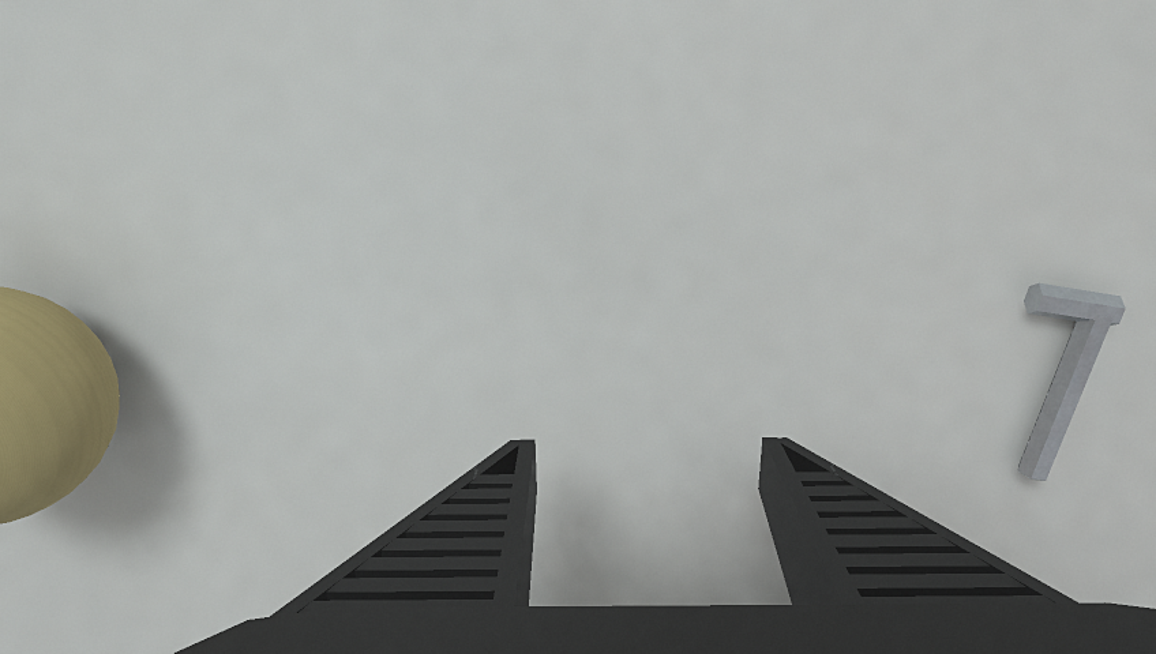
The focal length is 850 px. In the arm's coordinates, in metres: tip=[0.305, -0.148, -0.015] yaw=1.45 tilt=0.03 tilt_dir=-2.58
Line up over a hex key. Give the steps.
Hex key: pixel (1070, 367)
Where the gripper would land: (639, 376)
Error right in the picture ≈ 0.082 m
Error up in the picture ≈ 0.004 m
Picture right, in the arm's axes = (cos(yaw), sin(yaw)) = (cos(1.45), sin(1.45)) = (0.121, 0.993)
Picture up, in the arm's axes = (-sin(yaw), cos(yaw)) = (-0.993, 0.121)
Move = error right × picture right + error up × picture up = 0.082 × (0.121, 0.993) + 0.004 × (-0.993, 0.121) = (0.006, 0.082) m
New position = tip + move = (0.305, -0.148) + (0.006, 0.082) = (0.311, -0.066) m
Distance to move = √(0.006² + 0.082²) = 0.082 m
Lined up to begin with (within 0.02 m)? 0.082 ≥ 0.02, so no
